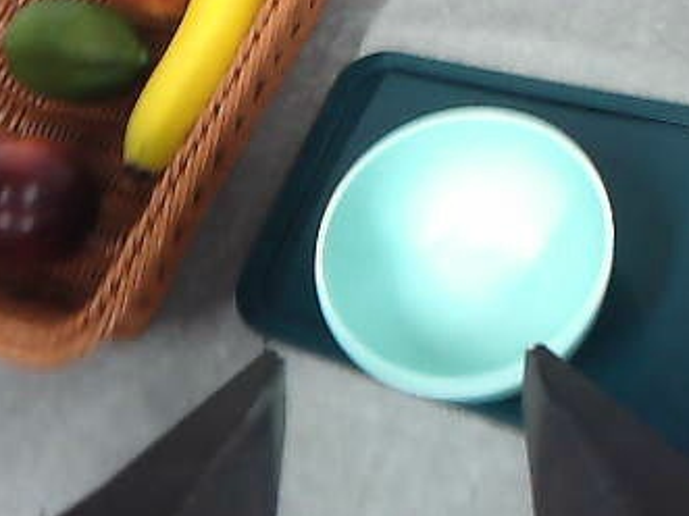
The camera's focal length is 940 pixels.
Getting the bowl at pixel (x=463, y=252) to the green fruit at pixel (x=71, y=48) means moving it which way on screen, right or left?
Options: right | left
left
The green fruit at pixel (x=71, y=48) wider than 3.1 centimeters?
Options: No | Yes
Yes
